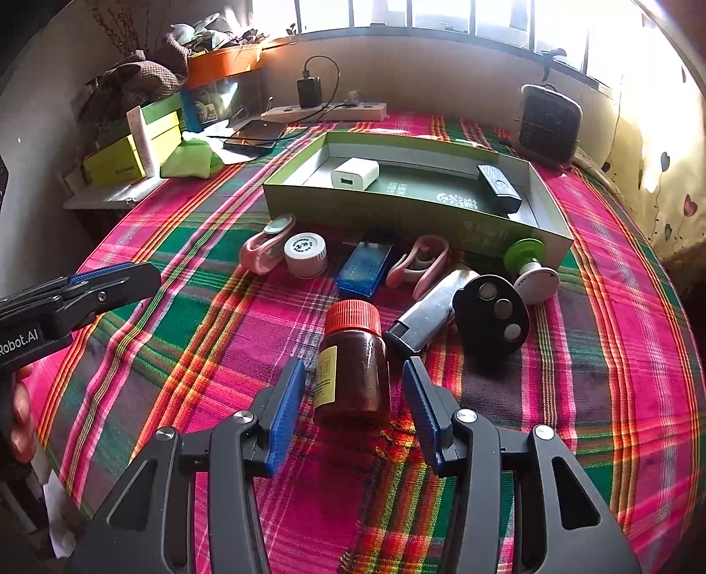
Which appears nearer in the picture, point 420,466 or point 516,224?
point 420,466

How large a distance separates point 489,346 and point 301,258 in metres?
0.119

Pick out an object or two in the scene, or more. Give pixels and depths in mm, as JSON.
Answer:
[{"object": "black remote", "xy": [499, 186], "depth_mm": 209}, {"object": "brown bottle", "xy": [352, 367], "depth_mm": 104}, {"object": "white charger", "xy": [355, 173], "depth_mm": 226}, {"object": "green box", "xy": [309, 201], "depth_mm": 192}]

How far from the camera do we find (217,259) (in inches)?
7.69

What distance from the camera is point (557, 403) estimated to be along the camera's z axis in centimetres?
11.1

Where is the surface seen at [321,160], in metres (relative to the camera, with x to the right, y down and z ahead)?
(-0.036, -0.156, 0.283)

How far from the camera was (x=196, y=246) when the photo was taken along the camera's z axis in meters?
0.208

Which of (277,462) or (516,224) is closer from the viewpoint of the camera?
(277,462)

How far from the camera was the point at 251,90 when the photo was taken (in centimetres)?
52.4

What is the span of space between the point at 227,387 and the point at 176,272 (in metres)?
0.120

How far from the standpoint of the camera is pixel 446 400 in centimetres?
8.6

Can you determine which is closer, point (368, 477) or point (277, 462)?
point (277, 462)

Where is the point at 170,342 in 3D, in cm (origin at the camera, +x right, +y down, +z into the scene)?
(-11.8, 3.0, 14.7)

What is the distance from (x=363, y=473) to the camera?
0.101 meters

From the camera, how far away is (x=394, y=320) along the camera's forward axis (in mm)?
152

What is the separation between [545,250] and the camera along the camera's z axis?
0.159 meters

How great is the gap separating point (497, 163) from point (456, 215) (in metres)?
0.154

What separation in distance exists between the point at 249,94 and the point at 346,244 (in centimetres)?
65.0
